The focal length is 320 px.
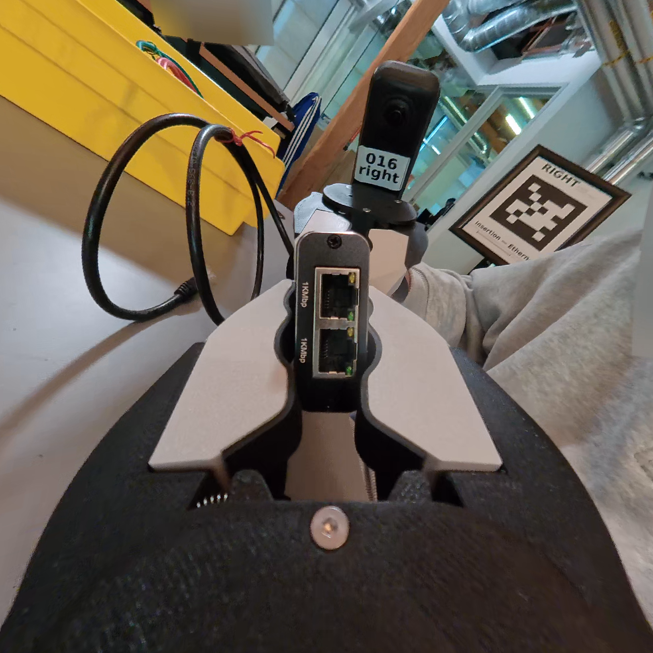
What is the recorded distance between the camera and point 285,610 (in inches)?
1.75

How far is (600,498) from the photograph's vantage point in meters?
0.229

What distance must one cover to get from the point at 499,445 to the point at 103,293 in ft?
0.600

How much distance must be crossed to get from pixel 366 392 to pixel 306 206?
0.171 meters

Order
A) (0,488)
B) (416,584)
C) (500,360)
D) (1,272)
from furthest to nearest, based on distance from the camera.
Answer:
(500,360), (1,272), (0,488), (416,584)

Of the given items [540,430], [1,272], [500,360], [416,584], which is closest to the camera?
[416,584]

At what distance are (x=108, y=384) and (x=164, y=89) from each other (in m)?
0.254

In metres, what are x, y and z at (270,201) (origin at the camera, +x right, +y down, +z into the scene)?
(-0.044, -0.101, 0.253)

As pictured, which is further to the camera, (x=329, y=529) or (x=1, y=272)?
(x=1, y=272)

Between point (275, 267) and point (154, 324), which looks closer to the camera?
point (154, 324)

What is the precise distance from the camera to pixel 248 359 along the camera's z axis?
0.293 ft

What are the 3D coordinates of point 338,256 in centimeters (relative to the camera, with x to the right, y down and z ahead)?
(0.4, -2.1, 9.3)

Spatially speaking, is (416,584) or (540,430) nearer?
(416,584)

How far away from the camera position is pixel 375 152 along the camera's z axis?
0.749 ft

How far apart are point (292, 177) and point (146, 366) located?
9.508 feet

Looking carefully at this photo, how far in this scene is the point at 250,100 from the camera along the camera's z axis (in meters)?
1.425

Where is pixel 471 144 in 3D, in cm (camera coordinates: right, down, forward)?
(193.8, -243.7, 407.8)

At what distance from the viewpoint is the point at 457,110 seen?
4.611m

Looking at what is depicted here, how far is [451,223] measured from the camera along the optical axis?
117.47 inches

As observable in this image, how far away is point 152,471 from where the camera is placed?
65 mm

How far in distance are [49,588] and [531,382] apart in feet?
1.136

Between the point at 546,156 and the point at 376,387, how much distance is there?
989 millimetres

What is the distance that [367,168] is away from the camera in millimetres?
242
